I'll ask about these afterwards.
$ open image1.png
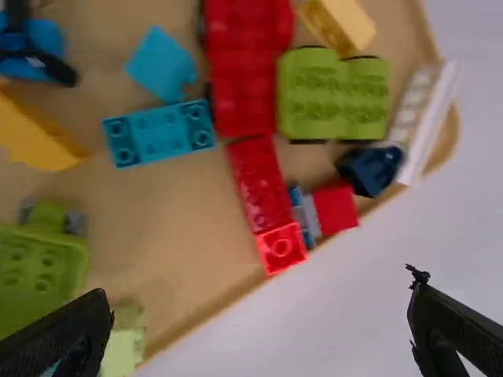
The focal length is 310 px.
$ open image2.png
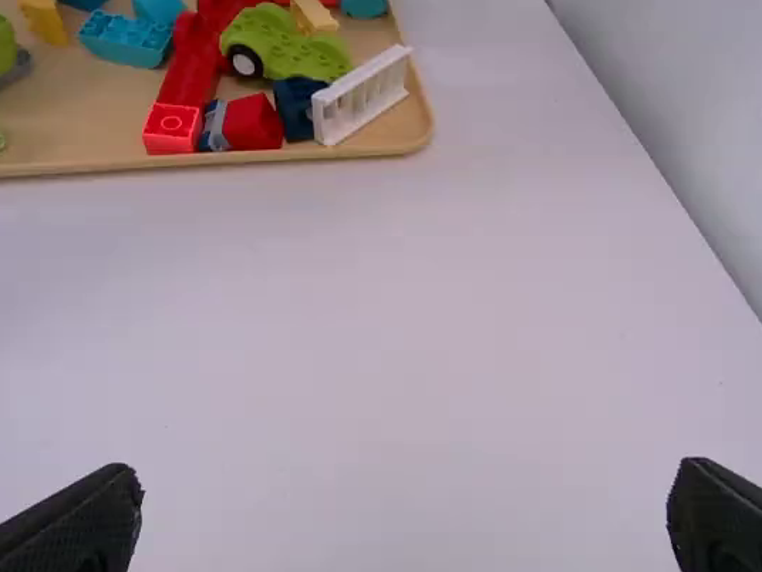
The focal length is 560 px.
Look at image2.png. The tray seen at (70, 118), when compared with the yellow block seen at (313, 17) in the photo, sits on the left.
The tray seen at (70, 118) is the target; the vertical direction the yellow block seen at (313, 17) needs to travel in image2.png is down.
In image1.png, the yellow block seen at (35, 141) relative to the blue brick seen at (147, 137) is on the left.
